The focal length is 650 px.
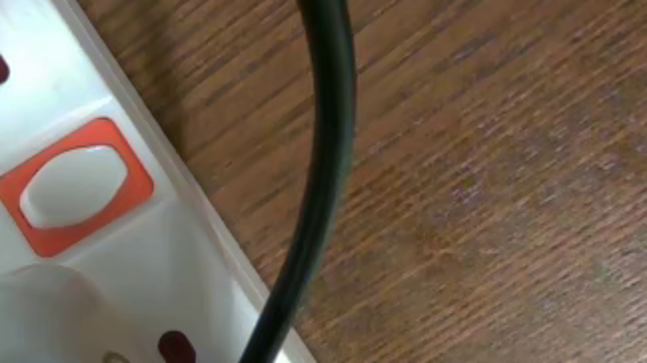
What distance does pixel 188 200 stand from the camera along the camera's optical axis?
110 mm

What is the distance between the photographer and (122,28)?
12.5 centimetres

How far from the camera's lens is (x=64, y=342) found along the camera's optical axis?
0.077 m

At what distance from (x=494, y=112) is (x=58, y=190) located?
0.077 metres

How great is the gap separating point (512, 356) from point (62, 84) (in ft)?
0.306

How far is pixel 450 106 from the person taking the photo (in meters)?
0.122

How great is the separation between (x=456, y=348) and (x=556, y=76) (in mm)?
52

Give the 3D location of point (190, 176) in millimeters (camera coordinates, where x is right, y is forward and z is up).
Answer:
(-26, 123, 1)

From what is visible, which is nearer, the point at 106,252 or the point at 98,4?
the point at 106,252

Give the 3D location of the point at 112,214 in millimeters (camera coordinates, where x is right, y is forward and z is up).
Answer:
(-35, 103, -5)

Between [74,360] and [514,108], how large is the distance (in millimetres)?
86

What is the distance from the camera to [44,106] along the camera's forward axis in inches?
4.10

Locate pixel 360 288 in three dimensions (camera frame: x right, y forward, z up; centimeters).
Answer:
(0.7, 12.3, -2.0)

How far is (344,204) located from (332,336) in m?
0.025

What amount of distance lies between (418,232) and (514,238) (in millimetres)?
17

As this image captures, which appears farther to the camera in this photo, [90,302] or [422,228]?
[422,228]

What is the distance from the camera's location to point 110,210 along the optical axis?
0.339 feet

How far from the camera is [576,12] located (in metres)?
0.120

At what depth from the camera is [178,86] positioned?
0.409ft

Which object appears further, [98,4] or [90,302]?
[98,4]

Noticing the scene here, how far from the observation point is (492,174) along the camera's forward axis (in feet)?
0.398
